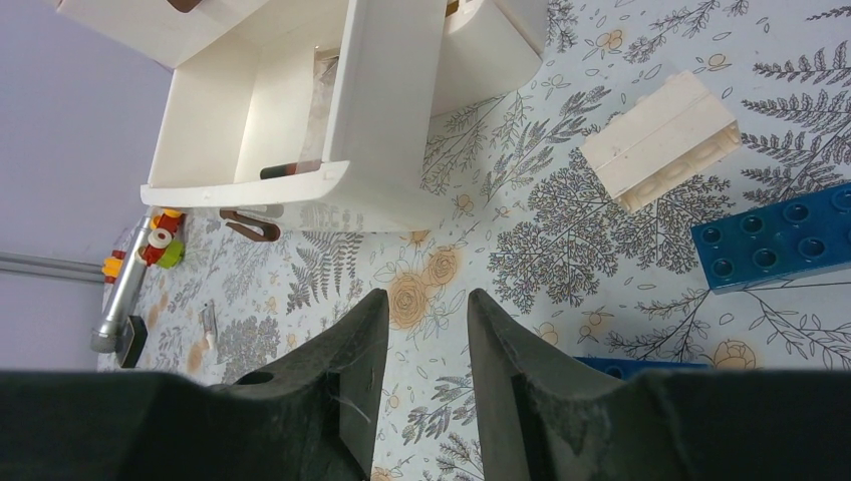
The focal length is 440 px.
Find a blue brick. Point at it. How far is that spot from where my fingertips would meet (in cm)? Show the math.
Where the fingertips would meet: at (427, 298), depth ~ 14.9 cm
Blue brick: at (784, 241), depth ~ 18.4 cm
Ahead = object depth - fingertip depth = 18.4 - 14.9 = 3.5 cm
Right of the fingertips ~ 15.3 cm
Down from the fingertips ~ -2.0 cm
Distance = sqrt(ahead**2 + right**2 + down**2) = sqrt(3.5**2 + 15.3**2 + (-2.0)**2) = 15.8 cm
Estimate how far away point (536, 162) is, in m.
0.296
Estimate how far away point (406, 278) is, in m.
0.348
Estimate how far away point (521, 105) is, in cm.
31.3
